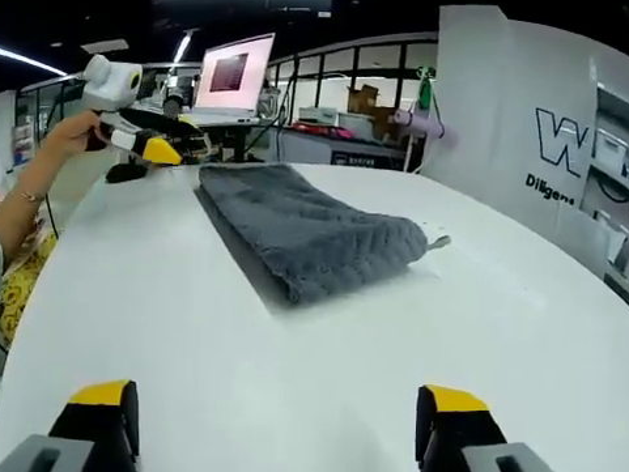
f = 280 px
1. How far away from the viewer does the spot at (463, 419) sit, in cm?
Around 6.9 cm
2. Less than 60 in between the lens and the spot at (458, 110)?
No
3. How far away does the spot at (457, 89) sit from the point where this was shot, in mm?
Around 2262 mm
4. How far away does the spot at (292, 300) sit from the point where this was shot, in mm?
Around 221 mm
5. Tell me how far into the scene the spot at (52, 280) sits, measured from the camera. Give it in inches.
Around 7.0 in
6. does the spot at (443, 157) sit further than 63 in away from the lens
Yes
